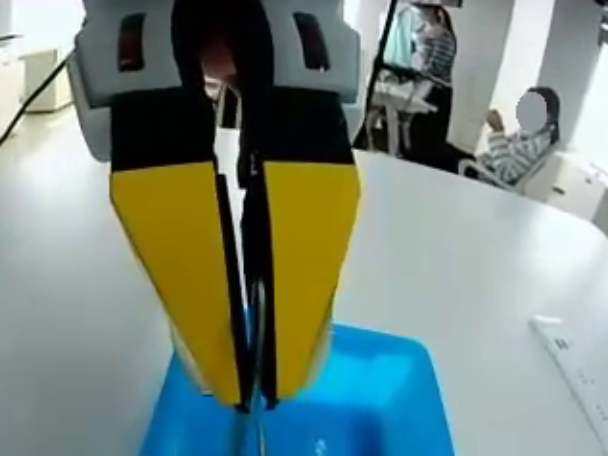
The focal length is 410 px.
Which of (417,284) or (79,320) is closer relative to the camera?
(79,320)

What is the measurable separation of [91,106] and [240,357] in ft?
0.22

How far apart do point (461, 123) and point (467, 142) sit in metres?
0.22

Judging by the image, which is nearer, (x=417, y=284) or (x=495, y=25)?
(x=417, y=284)

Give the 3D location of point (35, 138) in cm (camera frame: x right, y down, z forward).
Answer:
(-204.3, -81.6, 264.4)

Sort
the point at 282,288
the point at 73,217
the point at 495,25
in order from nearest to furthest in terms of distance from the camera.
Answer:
the point at 282,288, the point at 73,217, the point at 495,25

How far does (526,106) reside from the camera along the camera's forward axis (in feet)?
5.66

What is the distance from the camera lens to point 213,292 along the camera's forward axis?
0.07 meters

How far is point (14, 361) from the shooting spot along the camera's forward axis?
7.08 inches

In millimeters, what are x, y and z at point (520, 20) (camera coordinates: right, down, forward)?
(2279, -2268, 3382)

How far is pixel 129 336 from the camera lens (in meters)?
0.22

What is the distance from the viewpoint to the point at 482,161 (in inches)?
74.34

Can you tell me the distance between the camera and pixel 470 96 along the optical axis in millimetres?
3891

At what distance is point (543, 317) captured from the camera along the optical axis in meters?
0.37

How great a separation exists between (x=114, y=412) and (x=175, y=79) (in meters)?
0.17

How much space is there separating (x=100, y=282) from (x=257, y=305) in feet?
0.75

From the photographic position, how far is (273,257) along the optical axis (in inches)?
2.97

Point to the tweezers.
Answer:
(250,418)
